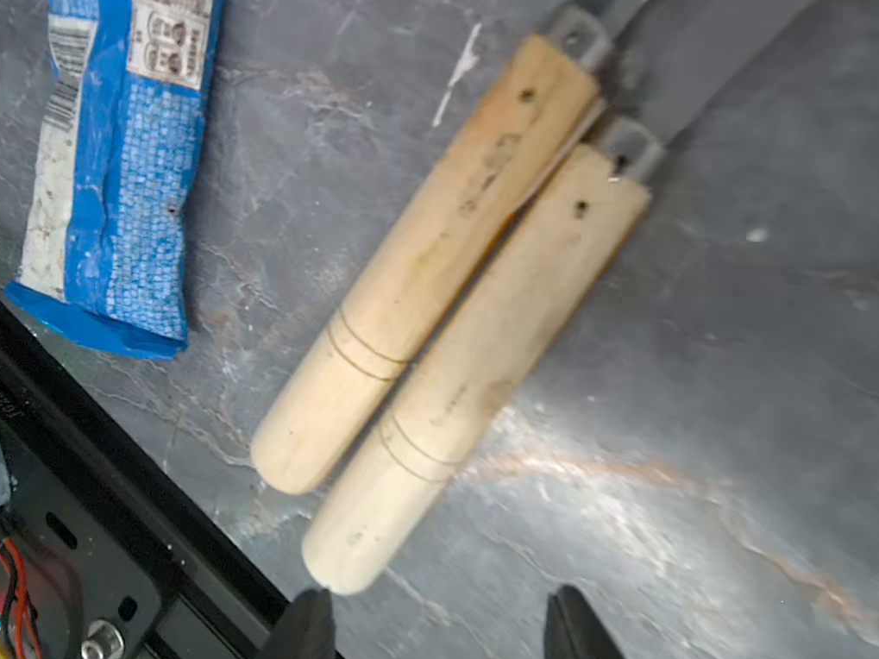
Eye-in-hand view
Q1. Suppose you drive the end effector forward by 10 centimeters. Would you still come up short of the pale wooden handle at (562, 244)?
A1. no

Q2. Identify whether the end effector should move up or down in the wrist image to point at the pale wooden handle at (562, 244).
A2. To point straight at the pale wooden handle at (562, 244), the robot's hand shifts in its camera picture up.

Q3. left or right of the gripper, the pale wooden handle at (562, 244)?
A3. Relative to the end effector, the pale wooden handle at (562, 244) falls on the right.

